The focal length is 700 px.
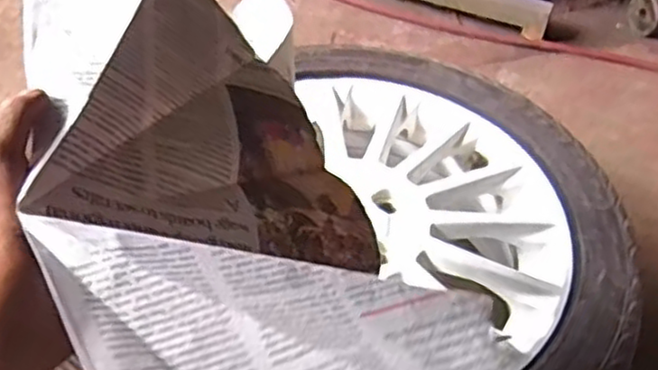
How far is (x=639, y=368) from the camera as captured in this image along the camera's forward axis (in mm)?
830

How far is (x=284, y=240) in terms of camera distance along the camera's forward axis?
377 mm

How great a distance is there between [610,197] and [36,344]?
0.607 metres

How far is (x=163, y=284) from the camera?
27.3cm

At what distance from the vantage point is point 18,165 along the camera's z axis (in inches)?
11.27

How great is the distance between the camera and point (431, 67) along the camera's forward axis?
2.866ft

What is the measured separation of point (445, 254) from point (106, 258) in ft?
1.506

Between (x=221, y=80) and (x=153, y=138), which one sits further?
(x=221, y=80)

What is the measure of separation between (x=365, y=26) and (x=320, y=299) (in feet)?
3.577

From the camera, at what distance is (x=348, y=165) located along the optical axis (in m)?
0.770

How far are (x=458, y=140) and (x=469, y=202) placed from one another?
2.89 inches

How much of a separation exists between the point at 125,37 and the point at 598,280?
0.484m

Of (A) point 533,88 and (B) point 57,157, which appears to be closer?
(B) point 57,157

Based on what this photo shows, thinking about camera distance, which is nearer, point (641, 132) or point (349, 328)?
point (349, 328)

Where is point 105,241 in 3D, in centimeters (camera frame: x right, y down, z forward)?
(-8.8, 2.2, 27.6)

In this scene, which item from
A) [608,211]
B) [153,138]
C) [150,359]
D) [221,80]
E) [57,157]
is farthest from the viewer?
[608,211]

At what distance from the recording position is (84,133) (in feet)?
1.031

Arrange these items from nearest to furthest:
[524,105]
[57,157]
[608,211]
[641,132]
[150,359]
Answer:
[150,359]
[57,157]
[608,211]
[524,105]
[641,132]

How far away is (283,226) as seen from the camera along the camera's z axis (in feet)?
1.255

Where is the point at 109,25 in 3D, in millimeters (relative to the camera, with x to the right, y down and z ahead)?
(-112, -81, 363)

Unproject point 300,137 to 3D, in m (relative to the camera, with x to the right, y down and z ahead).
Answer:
(-0.018, -0.030, 0.445)

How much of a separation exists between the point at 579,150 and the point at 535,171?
5.7cm

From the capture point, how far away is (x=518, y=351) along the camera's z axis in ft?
1.968
